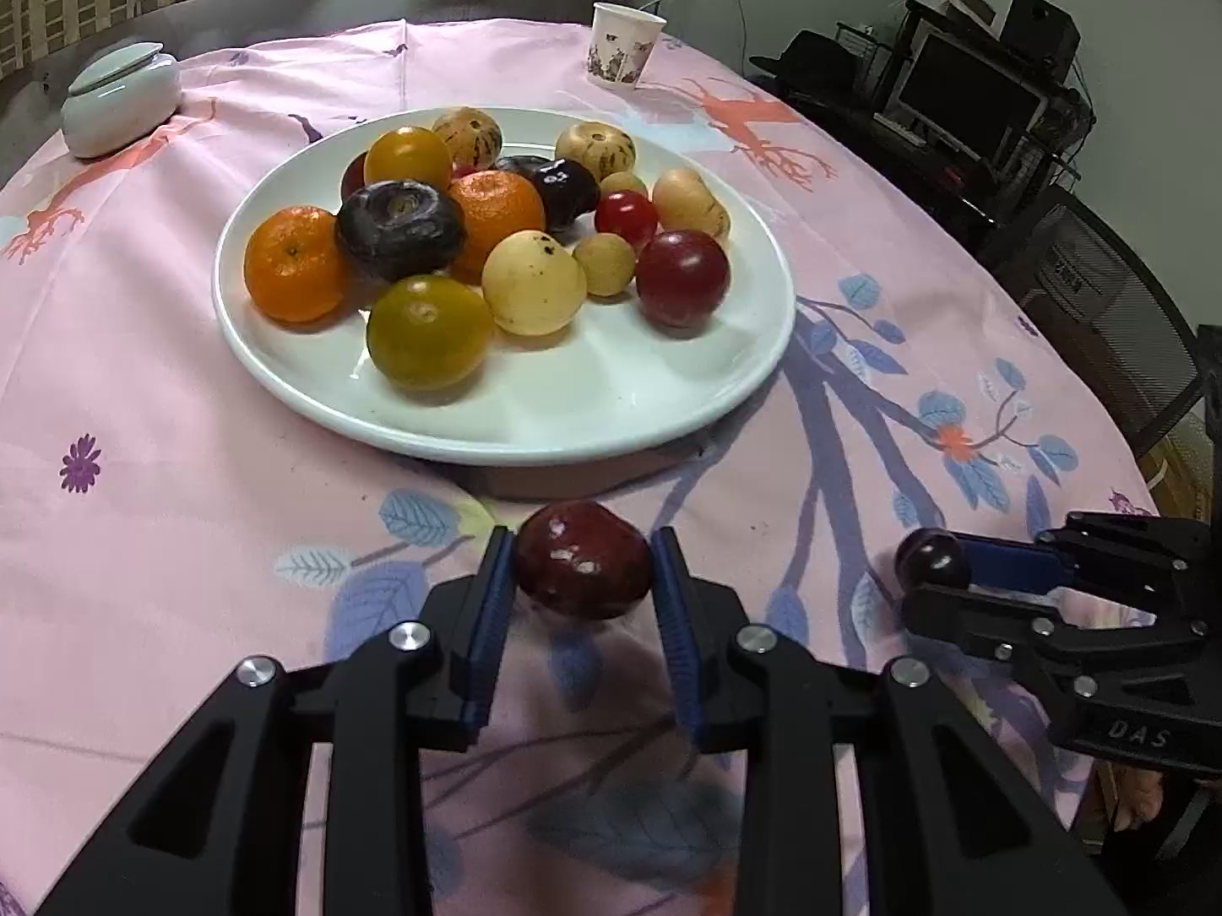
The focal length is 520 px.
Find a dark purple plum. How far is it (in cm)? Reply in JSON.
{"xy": [932, 560], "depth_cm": 13.0}
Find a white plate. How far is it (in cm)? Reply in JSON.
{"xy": [582, 413], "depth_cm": 18.1}
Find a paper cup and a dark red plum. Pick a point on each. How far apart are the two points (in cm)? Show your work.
Paper cup: pixel (626, 46), depth ~ 40.0 cm
Dark red plum: pixel (583, 573), depth ~ 10.6 cm
Gap across the image ~ 37.6 cm
Depth gap = 40.0 - 10.6 = 29.4 cm
Total distance = sqrt(gap across the image**2 + depth gap**2) = sqrt(37.6**2 + 29.4**2) = 47.7 cm
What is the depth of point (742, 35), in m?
1.074
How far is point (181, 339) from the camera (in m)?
0.174
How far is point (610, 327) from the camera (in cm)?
21.2
